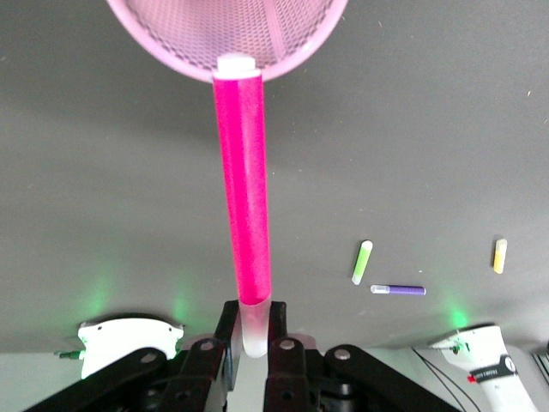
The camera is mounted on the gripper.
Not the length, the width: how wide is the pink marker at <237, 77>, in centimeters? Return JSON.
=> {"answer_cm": 1.3}
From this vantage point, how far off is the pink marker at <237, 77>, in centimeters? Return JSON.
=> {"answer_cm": 9.0}
